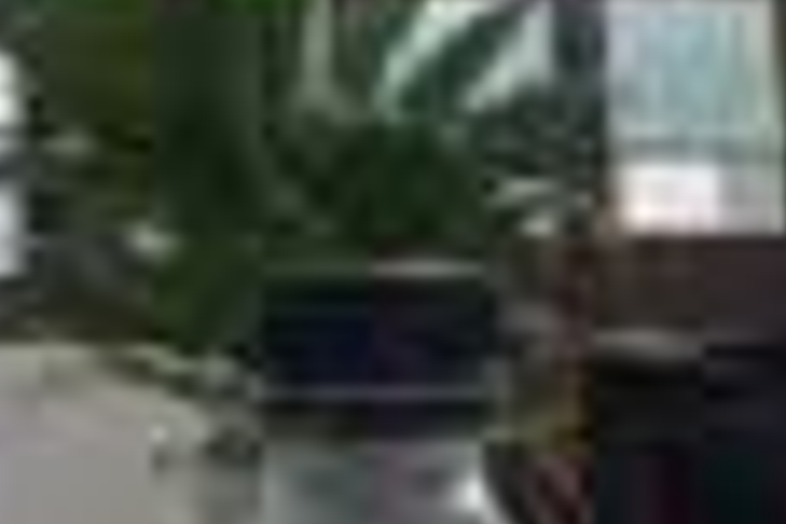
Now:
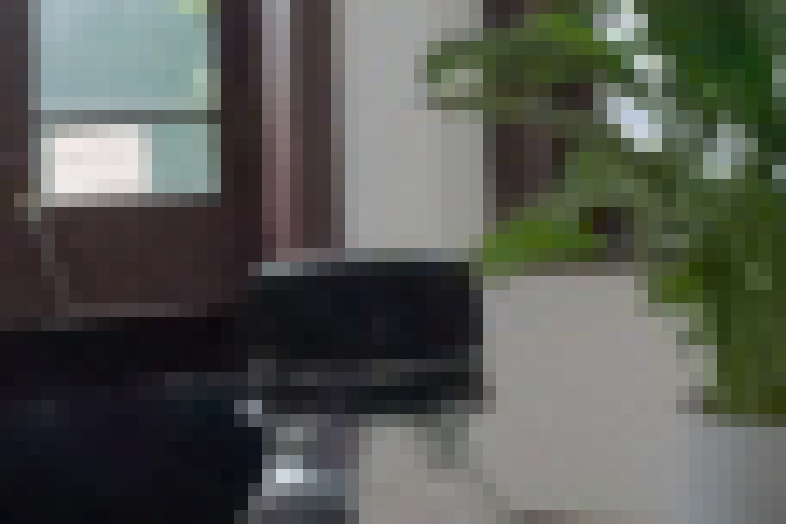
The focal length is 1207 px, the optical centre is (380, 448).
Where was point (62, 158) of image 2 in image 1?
[639, 187]
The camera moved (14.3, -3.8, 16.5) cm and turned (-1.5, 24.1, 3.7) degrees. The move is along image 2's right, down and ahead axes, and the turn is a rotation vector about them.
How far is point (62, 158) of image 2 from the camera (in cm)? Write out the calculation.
In image 1: (639, 187)
Lens distortion: too large to triangulate
Estimated depth ≈ 336.7 cm
